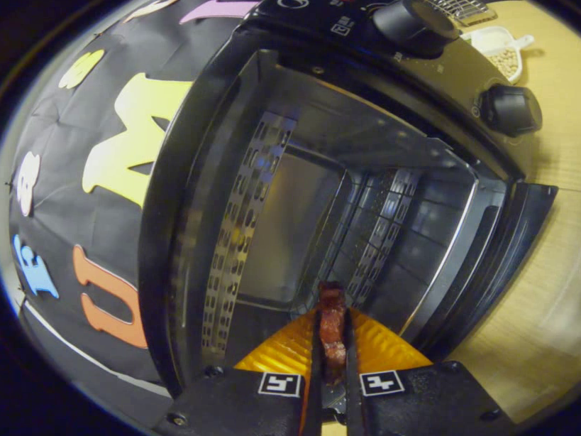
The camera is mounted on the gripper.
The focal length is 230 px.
Give me the range from the camera to pixel <284, 350>. (in cm)
That's 8.6 cm.
Which is closer: pixel <337, 82>, the open toaster oven at <328, 197>?
Pixel <337, 82> is in front.
Is pixel <287, 85> out past 20 cm from the camera? (Y/N)
N
Quick one: depth of pixel <472, 269>? (in cm)
Its depth is about 9.3 cm.
How far from the camera would you say pixel <418, 177> is? (in cm)
15.4 cm or so.
farther from camera: pixel <304, 236> than pixel <465, 235>? (Y/N)
Y
